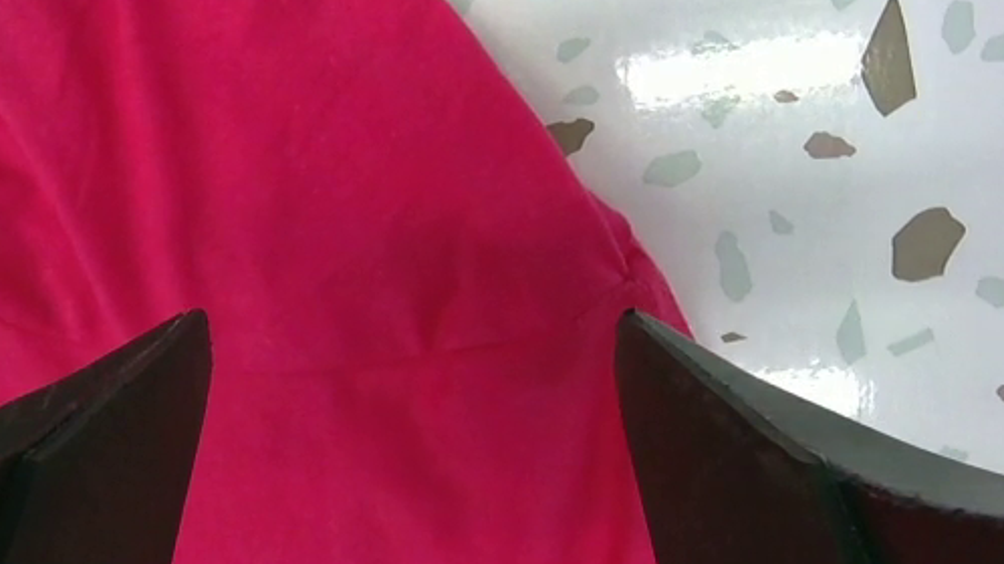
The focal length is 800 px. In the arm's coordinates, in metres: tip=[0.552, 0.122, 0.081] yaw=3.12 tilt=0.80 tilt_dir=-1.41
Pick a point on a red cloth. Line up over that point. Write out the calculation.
Red cloth: pixel (148, 93)
Where the gripper would land: (451, 285)
Gap right in the image ≈ -0.078 m
Gap up in the image ≈ 0.049 m
Image right, in the arm's axes = (cos(yaw), sin(yaw)) = (cos(3.12), sin(3.12)) = (-1.000, 0.022)
Image up, in the arm's axes = (-sin(yaw), cos(yaw)) = (-0.022, -1.000)
Move = gap right * image right + gap up * image up = -0.078 * (-1.000, 0.022) + 0.049 * (-0.022, -1.000) = (0.077, -0.051) m
Goal = tip + move = (0.552, 0.122) + (0.077, -0.051) = (0.629, 0.071) m
Length of the move = sqrt(0.077^2 + (-0.051)^2) = 0.092 m
Lined up before moving (within 0.02 m)? 0.092 >= 0.02, so no
